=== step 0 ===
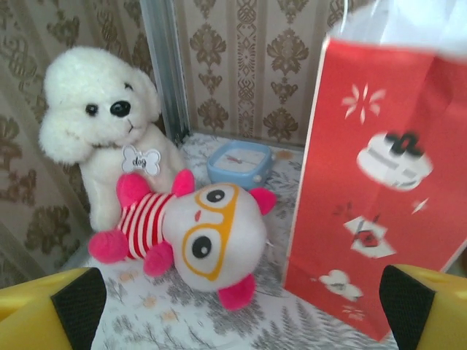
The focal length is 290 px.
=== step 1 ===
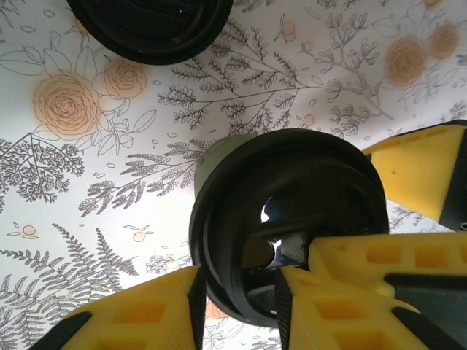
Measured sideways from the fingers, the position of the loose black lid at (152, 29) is 5.3 centimetres to the left.
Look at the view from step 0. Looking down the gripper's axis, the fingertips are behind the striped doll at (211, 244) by 15.6 centimetres.
